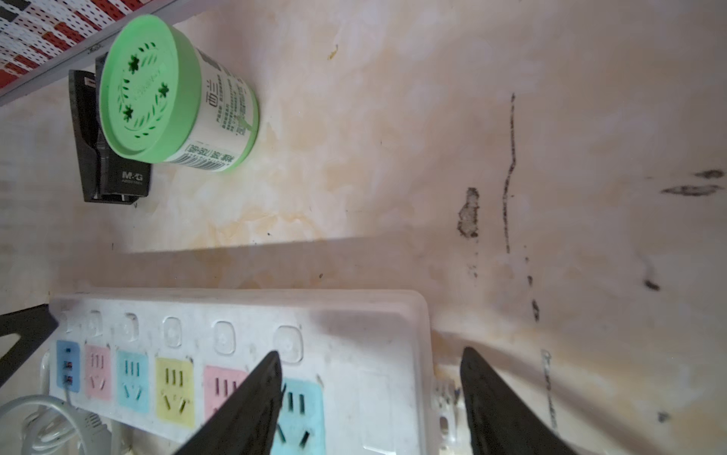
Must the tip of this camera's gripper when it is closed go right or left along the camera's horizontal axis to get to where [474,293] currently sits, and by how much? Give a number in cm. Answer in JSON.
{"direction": "right", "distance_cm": 5.0}

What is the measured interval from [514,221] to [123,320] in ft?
0.80

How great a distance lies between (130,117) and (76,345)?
0.18 m

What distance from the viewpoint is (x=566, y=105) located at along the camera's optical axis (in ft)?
0.35

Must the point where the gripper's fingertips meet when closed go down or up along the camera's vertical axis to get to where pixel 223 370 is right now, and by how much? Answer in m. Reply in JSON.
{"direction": "down", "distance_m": 0.024}

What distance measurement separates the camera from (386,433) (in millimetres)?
103

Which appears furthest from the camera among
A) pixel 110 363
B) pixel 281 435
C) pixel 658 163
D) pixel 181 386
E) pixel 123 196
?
pixel 123 196

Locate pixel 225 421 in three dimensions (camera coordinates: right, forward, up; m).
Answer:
(-0.036, 0.063, -0.047)

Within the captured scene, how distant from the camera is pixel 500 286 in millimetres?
113

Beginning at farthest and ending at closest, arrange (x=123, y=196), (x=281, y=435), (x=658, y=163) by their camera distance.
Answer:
(x=123, y=196), (x=281, y=435), (x=658, y=163)

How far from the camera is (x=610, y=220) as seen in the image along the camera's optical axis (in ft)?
0.33

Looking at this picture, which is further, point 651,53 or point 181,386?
point 181,386

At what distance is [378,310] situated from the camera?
10.4 cm

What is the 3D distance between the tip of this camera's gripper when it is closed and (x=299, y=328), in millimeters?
40

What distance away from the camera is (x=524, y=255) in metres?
0.11

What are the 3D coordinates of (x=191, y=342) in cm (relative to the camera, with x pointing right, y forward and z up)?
(-10.2, 14.6, -6.5)

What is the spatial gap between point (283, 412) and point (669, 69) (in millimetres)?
208

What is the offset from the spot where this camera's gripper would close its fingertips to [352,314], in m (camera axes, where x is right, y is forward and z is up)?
(-0.006, 0.014, 0.013)

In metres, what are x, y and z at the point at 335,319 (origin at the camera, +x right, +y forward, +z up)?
(-0.014, 0.112, -0.040)

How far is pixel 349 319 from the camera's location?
109 millimetres

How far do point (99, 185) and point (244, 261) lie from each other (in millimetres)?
132

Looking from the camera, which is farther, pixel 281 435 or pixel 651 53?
pixel 281 435

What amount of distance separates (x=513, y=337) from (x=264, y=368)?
0.333ft

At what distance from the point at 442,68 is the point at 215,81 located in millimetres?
119

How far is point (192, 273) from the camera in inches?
7.45

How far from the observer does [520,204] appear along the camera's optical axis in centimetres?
11.1
